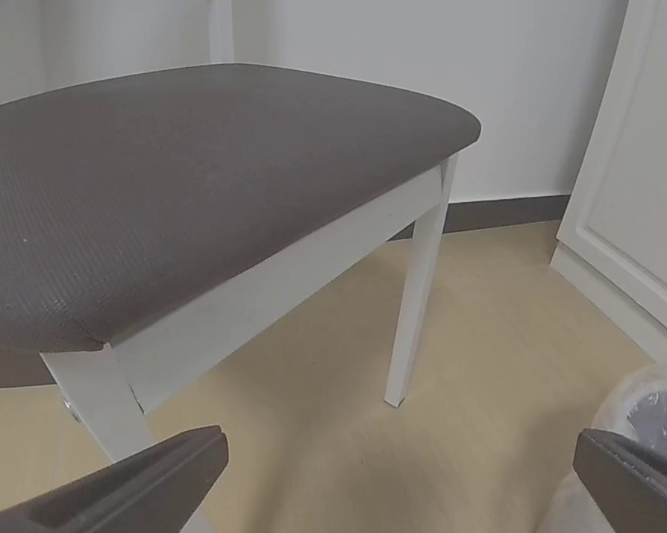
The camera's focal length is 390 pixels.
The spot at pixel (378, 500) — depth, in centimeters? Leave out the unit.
45.2
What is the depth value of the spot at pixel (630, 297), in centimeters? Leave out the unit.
65.8
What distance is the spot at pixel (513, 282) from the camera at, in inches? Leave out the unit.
33.0
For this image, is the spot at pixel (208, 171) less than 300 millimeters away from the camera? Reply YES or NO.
YES
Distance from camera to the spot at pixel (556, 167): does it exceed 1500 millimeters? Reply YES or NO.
NO
